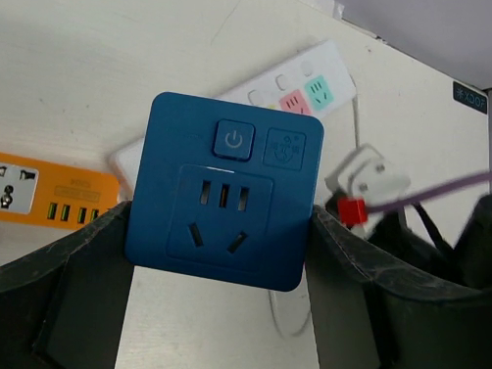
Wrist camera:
required jaw opening for the blue square adapter plug at pixel [223, 199] - 5.8 cm
farther from viewpoint the blue square adapter plug at pixel [223, 199] vs the white power strip at pixel [311, 84] - the white power strip
